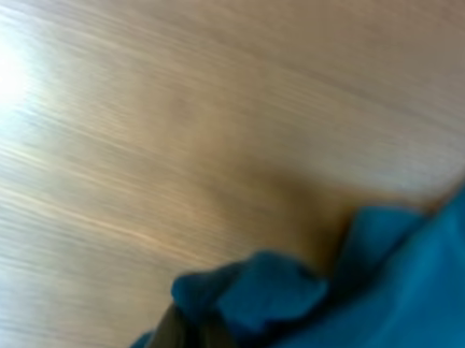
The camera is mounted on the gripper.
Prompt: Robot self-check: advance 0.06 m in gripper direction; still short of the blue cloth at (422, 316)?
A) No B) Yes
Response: B

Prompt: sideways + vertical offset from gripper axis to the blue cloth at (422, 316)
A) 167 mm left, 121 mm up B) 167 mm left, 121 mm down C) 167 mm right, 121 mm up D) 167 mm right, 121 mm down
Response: D

